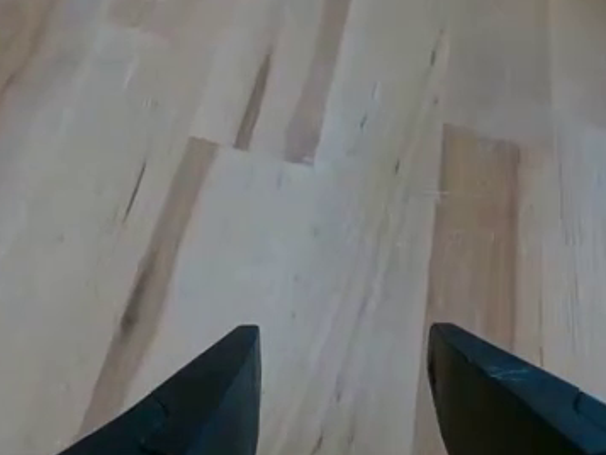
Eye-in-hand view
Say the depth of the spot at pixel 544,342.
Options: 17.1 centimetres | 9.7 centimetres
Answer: 17.1 centimetres
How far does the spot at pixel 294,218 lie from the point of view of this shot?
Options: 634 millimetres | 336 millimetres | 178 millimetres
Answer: 178 millimetres
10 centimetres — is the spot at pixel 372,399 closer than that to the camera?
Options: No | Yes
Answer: No
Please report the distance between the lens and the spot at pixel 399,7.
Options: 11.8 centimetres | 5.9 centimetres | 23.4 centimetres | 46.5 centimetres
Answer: 23.4 centimetres
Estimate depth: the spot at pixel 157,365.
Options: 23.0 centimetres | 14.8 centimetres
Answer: 14.8 centimetres
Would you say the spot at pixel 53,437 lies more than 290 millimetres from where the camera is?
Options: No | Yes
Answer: No
